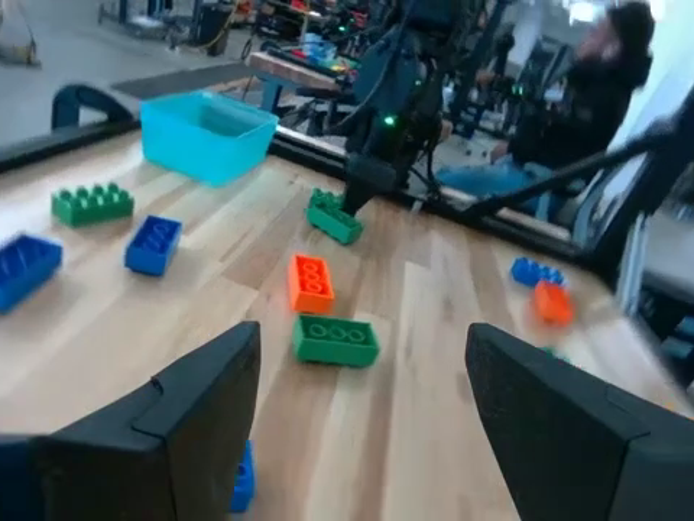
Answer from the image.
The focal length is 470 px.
gripper goes 6.4 in forward, fingertips past the green block at <334, 340>? Reply YES or NO.
Answer:
NO
Which way should the gripper move sideways to line up with the blue block at <13, 269>, left or right?
Answer:
left
is the orange block at <313, 295> within 28 in of the gripper fingertips, measured straight-line? Reply YES or NO.
Answer:
YES
